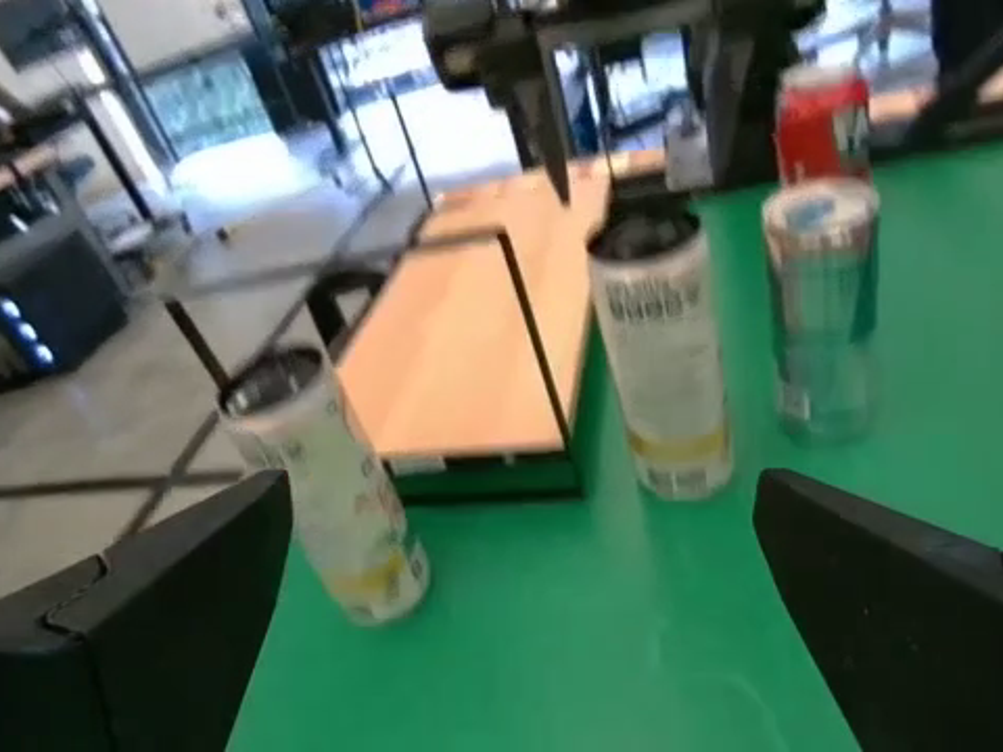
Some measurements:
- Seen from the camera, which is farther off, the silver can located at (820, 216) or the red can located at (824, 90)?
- the red can
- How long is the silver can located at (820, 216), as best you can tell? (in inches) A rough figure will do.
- 6 in
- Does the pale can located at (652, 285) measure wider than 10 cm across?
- no
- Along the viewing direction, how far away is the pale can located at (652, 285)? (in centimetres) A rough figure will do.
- 31 cm
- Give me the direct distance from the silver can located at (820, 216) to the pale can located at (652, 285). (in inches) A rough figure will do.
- 4 in
